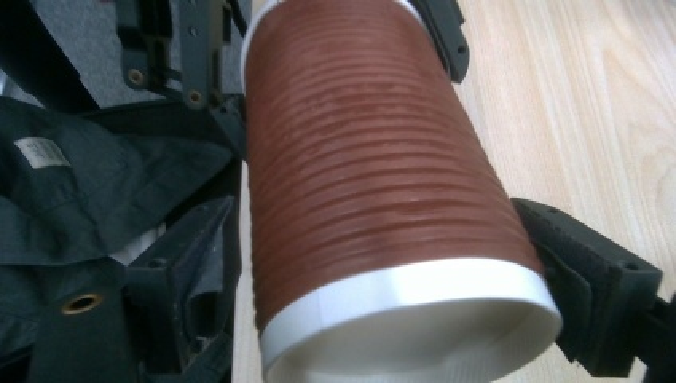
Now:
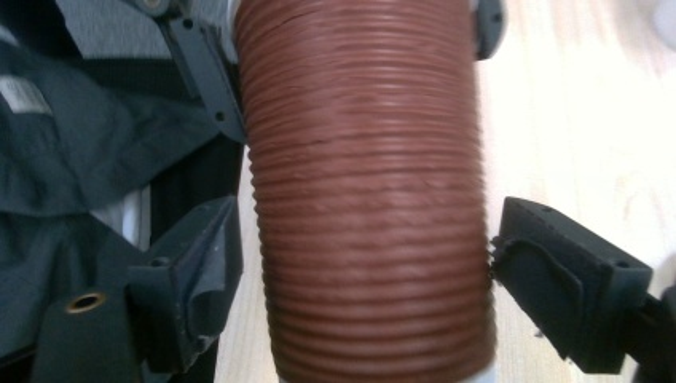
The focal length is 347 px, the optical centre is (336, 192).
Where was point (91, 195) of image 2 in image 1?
[109, 239]
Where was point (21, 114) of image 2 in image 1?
[41, 169]
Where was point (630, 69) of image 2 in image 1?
[642, 40]
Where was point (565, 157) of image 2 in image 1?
[580, 143]
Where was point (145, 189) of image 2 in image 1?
[161, 226]
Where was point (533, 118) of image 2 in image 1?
[539, 107]
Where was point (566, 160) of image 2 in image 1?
[582, 146]
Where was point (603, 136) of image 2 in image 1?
[621, 115]
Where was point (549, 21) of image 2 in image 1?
[543, 5]
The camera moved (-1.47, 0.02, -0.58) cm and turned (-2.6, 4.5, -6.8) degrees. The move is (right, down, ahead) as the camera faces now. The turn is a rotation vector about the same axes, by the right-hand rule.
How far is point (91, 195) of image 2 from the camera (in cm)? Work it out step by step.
In image 1: (109, 239)
Lens distortion: small
With the camera's turn undone = (109, 239) rotated by (2.6, -4.5, 6.8) degrees = (65, 195)
Disparity in x = 65 - 91 = -26 px
Pixels from centre = 65 - 336 = -271 px
Depth = (focal length * move right - pixels from centre * move ahead) / disparity = (347 * (-1.47) - (-271) * (-0.58)) / (-26) = (-510.09 - 157.18) / (-26) = -667.27 / (-26) = 25.7 cm
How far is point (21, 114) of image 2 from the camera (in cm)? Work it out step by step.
In image 1: (41, 169)
Lens distortion: small
With the camera's turn undone = (41, 169) rotated by (2.6, -4.5, 6.8) degrees = (-5, 111)
Disparity in x = -5 - 21 = -26 px
Pixels from centre = -5 - 336 = -341 px
Depth = (focal length * move right - pixels from centre * move ahead) / disparity = (347 * (-1.47) - (-341) * (-0.58)) / (-26) = (-510.09 - 197.78) / (-26) = -707.87 / (-26) = 27.2 cm
